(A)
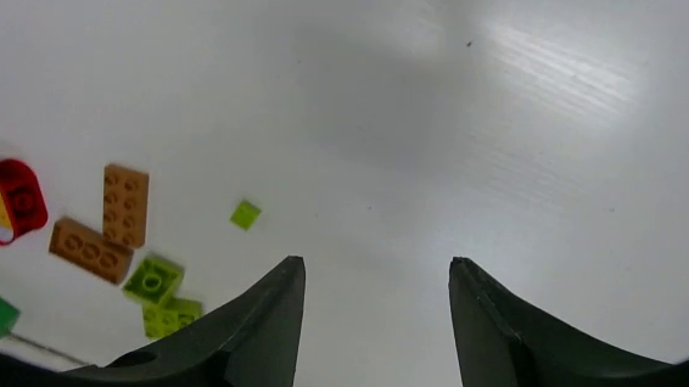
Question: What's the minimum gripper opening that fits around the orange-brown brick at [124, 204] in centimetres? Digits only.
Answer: 3.4

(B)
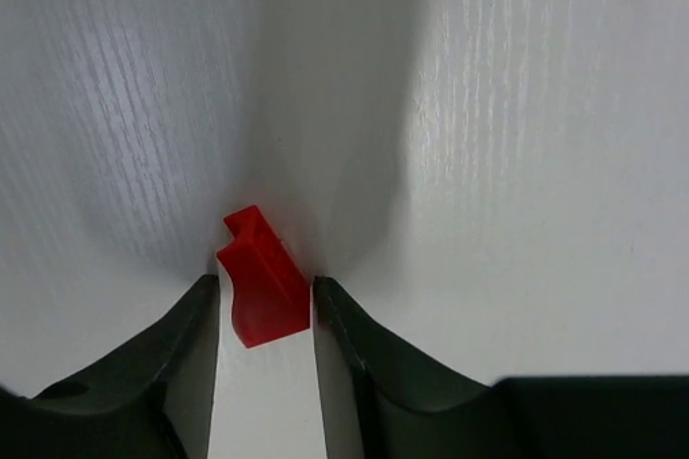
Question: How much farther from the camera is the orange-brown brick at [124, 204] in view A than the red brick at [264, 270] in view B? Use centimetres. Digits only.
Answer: 23.4

